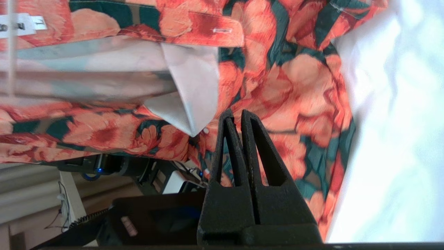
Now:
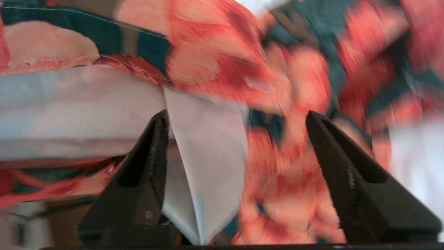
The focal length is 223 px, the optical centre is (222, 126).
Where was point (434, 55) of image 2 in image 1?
out of view
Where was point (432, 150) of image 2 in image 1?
[363, 47]
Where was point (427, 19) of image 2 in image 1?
out of view
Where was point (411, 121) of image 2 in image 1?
[345, 32]
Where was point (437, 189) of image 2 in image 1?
[371, 73]
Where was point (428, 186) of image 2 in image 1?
[366, 73]
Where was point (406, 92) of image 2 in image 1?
[341, 15]
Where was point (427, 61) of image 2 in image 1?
out of view
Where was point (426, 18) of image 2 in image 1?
out of view
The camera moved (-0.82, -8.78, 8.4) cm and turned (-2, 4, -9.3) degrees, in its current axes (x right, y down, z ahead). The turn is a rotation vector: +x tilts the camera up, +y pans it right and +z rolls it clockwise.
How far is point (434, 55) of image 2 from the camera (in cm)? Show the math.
In image 1: out of view, so can't triangulate
Depth by eye ~ 16.5 cm
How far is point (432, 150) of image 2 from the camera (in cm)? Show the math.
In image 1: (363, 47)
Lens distortion: too large to triangulate
Depth by eye ~ 16.5 cm
